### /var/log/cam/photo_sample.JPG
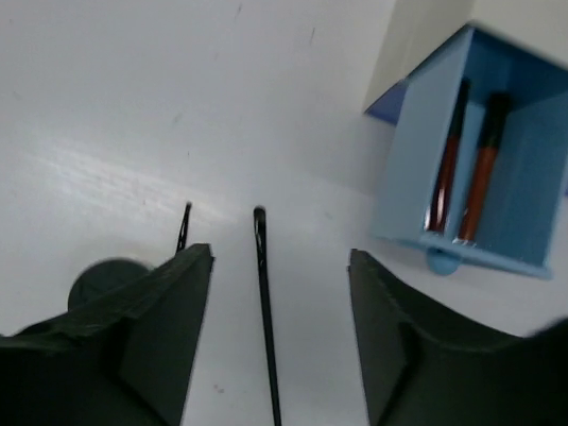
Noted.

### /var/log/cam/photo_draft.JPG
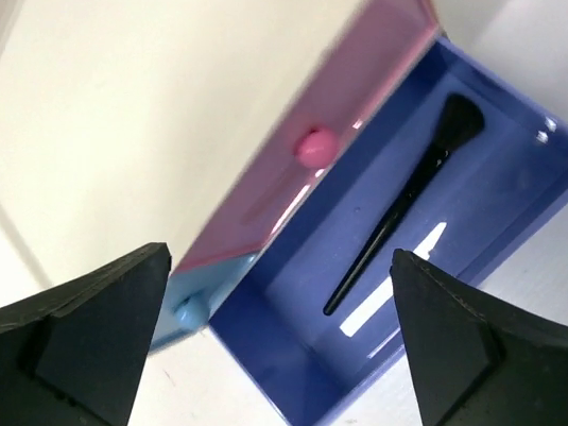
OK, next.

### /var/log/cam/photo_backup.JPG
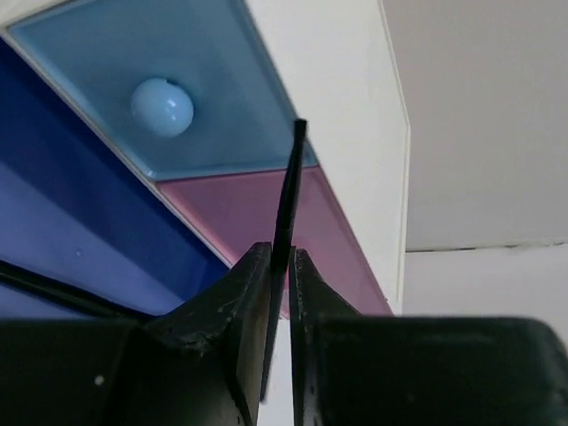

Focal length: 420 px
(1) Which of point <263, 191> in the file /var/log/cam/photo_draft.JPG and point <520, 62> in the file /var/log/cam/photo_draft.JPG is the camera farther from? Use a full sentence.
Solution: Of point <263, 191> in the file /var/log/cam/photo_draft.JPG and point <520, 62> in the file /var/log/cam/photo_draft.JPG, the one sitting further away is point <520, 62> in the file /var/log/cam/photo_draft.JPG.
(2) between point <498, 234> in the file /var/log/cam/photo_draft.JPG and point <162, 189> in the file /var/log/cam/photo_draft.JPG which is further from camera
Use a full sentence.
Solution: Ranking point <498, 234> in the file /var/log/cam/photo_draft.JPG and point <162, 189> in the file /var/log/cam/photo_draft.JPG by depth, the farther comes out as point <498, 234> in the file /var/log/cam/photo_draft.JPG.
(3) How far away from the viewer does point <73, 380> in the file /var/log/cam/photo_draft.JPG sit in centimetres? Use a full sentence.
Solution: Seen from the camera, point <73, 380> in the file /var/log/cam/photo_draft.JPG lies at a depth of 9.0cm.
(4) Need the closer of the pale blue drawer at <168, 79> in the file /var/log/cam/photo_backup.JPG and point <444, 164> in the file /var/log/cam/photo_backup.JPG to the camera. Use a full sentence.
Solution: Of the pale blue drawer at <168, 79> in the file /var/log/cam/photo_backup.JPG and point <444, 164> in the file /var/log/cam/photo_backup.JPG, nearest the camera position is the pale blue drawer at <168, 79> in the file /var/log/cam/photo_backup.JPG.
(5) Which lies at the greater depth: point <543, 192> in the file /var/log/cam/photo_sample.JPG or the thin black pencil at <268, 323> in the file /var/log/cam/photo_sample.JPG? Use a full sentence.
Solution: Measured from the camera, the farther of point <543, 192> in the file /var/log/cam/photo_sample.JPG and the thin black pencil at <268, 323> in the file /var/log/cam/photo_sample.JPG is the thin black pencil at <268, 323> in the file /var/log/cam/photo_sample.JPG.
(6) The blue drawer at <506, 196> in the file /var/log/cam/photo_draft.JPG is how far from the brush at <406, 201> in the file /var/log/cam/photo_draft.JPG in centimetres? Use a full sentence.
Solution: The estimated distance from the blue drawer at <506, 196> in the file /var/log/cam/photo_draft.JPG to the brush at <406, 201> in the file /var/log/cam/photo_draft.JPG is 6.1cm.
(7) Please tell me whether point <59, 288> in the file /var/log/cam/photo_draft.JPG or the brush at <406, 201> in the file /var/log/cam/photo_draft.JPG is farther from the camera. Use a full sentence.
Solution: Between point <59, 288> in the file /var/log/cam/photo_draft.JPG and the brush at <406, 201> in the file /var/log/cam/photo_draft.JPG, the more distant from the lens is the brush at <406, 201> in the file /var/log/cam/photo_draft.JPG.
